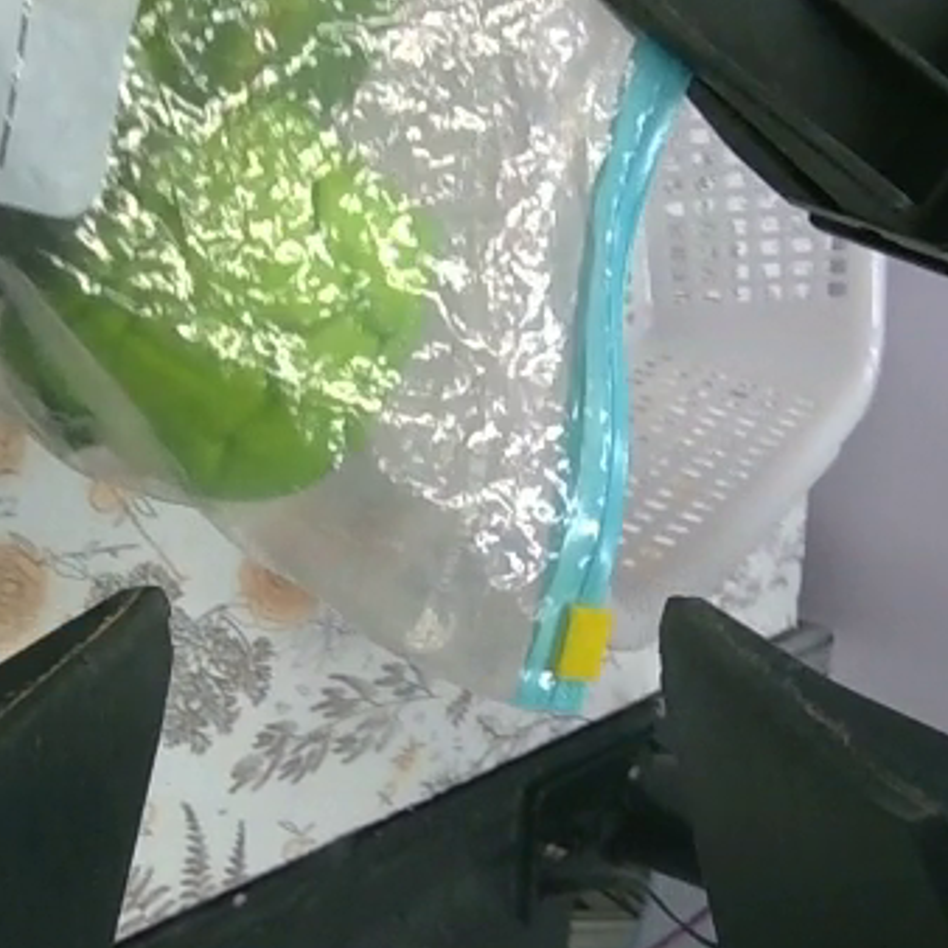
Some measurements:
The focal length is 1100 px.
Must the bag located at (172, 130) travel right to line up horizontally with the gripper, which stays where it is? Format: JSON

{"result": true}

To head to the bag located at (172, 130), should the wrinkled green fruit located at (239, 284) move down or up in the image? Format: JSON

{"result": "up"}

If only the wrinkled green fruit located at (239, 284) can move, must it move right to line up with the gripper? Format: JSON

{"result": true}

If the gripper travels 0.09 meters the way it's pointing, do its fingertips stop short of the point level with the wrinkled green fruit located at (239, 284)? Format: JSON

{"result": false}

